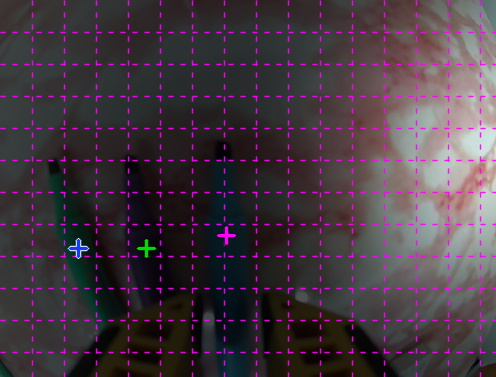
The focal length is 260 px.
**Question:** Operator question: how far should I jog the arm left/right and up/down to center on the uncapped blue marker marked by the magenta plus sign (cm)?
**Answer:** left 0.5 cm / up 2.9 cm

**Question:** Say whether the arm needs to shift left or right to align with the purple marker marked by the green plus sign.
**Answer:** left

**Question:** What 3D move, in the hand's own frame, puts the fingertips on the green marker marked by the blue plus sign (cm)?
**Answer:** left 6.4 cm / up 2.1 cm / forward 0.6 cm

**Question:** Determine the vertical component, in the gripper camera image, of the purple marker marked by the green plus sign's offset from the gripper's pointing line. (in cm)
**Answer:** up 2.3 cm

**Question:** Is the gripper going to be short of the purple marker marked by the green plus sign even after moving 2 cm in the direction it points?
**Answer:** no

